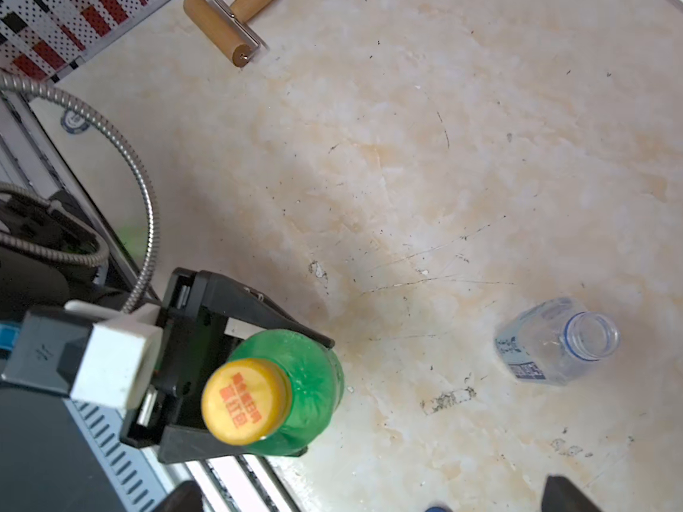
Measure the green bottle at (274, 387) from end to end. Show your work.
Real size ≈ 6.2 cm
Edge pixels: (246, 447), (301, 334)
Size in pixels = sqrt((301 - 246)^2 + (447 - 334)^2) = 126 px
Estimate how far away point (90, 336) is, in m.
0.187
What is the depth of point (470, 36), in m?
0.507
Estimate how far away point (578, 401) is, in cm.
40.3
